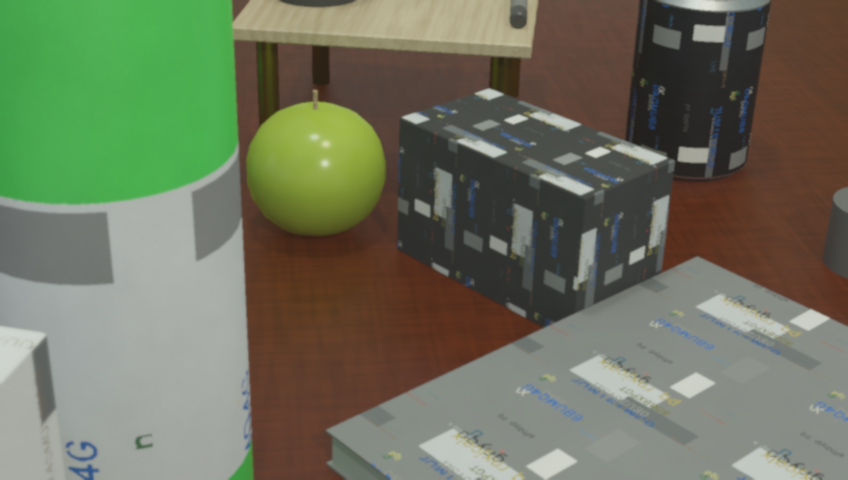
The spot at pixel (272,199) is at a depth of 66 cm.
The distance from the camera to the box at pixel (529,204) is 60 cm.
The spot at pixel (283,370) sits 58 cm from the camera.
